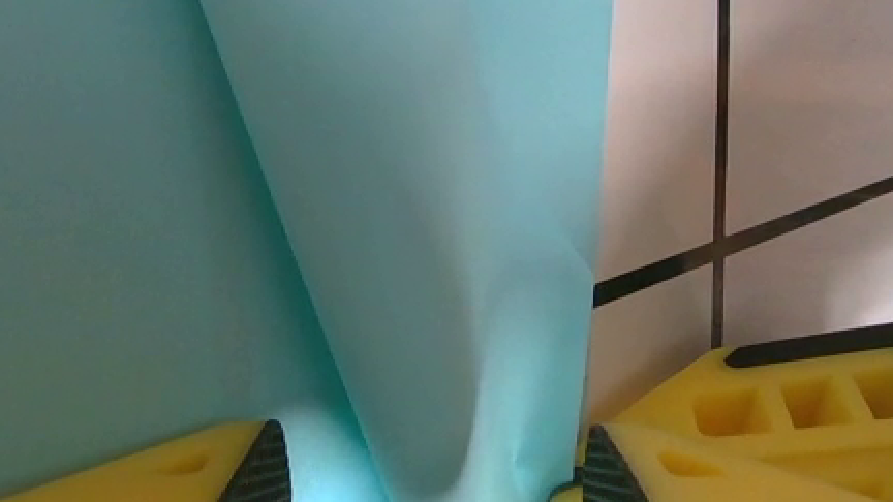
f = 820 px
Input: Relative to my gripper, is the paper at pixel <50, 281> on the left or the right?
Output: Left.
